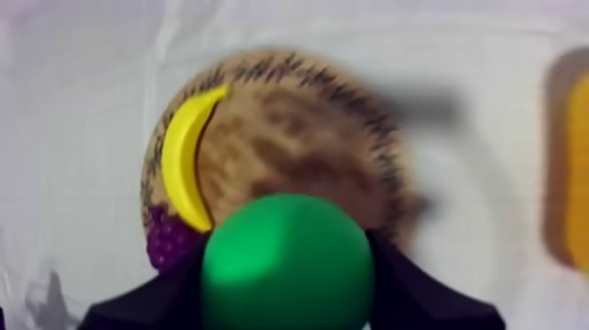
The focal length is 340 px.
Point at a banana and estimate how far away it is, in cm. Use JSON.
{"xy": [188, 122], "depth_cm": 32.6}
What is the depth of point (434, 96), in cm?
29.1
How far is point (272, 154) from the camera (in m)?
0.334
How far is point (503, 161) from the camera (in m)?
0.273
